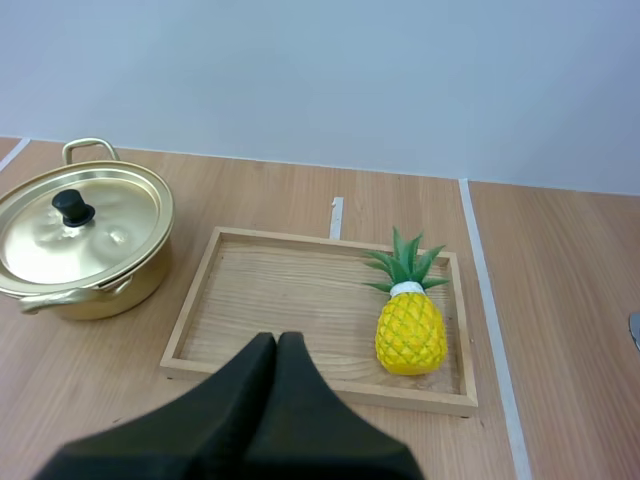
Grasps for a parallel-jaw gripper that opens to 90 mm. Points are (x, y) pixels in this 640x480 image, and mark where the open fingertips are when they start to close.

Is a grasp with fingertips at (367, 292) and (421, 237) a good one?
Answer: Yes

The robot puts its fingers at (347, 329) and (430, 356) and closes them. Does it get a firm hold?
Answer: No

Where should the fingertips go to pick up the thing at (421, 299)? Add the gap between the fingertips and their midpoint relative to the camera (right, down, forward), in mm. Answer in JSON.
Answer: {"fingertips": [[367, 276], [444, 302]], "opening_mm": 71, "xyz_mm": [72, 41, 347]}

